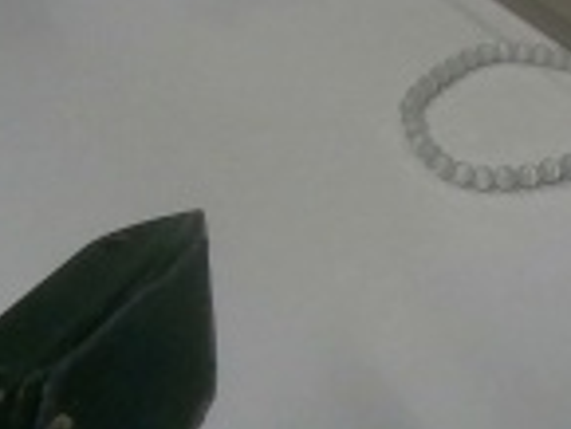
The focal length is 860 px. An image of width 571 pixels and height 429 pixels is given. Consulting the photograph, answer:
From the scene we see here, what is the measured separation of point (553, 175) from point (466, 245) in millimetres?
33

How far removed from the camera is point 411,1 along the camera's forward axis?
285 mm

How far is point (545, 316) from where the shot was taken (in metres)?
0.18

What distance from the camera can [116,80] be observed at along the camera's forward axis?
0.28m

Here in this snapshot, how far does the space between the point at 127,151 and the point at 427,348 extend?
0.11 meters

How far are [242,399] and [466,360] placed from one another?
0.05 meters

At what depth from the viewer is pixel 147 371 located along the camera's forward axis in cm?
8.3

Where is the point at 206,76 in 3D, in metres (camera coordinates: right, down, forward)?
(-0.023, -0.043, 0.276)

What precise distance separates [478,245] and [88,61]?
0.510 ft

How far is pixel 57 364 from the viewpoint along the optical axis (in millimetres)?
71

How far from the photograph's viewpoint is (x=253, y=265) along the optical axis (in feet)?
0.69

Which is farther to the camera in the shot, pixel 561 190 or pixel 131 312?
pixel 561 190

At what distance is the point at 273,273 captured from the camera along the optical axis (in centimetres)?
20.8

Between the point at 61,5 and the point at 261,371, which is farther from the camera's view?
the point at 61,5

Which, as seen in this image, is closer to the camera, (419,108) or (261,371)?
(261,371)

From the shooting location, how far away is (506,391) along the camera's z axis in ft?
0.55

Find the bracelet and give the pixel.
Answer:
(521, 112)

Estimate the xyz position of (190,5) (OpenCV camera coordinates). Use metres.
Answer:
(-0.031, -0.072, 0.311)
